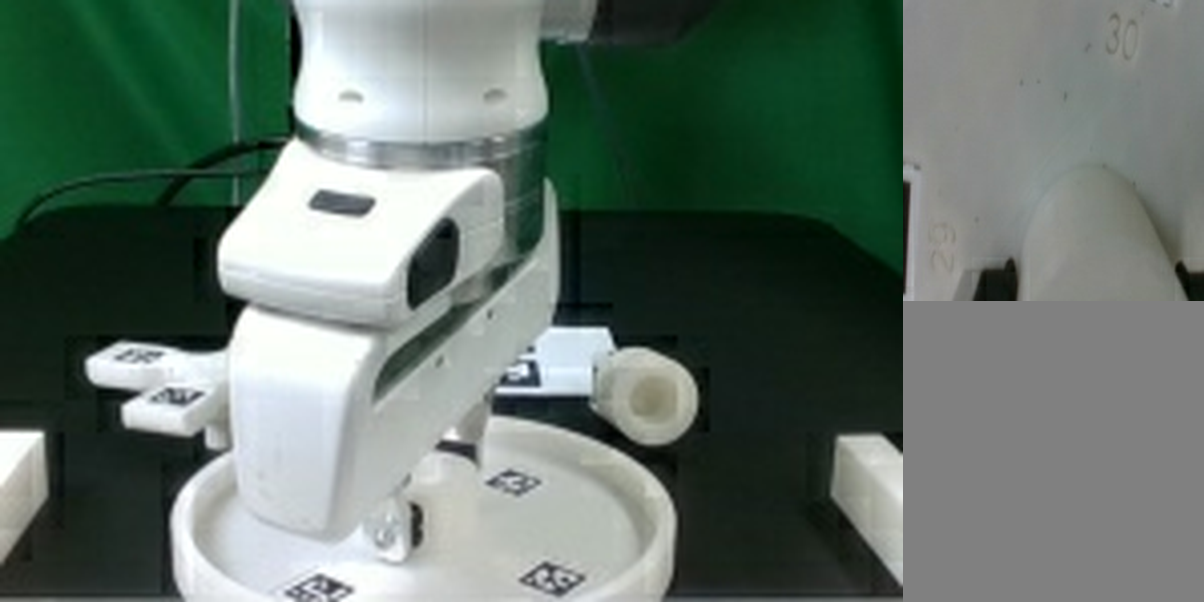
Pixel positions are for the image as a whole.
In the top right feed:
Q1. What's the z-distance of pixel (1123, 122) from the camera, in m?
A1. 0.082m.

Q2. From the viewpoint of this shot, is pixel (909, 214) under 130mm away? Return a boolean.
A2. True

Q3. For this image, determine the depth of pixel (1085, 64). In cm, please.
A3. 7.9cm.

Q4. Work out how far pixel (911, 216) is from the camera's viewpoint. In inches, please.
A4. 3.3in.

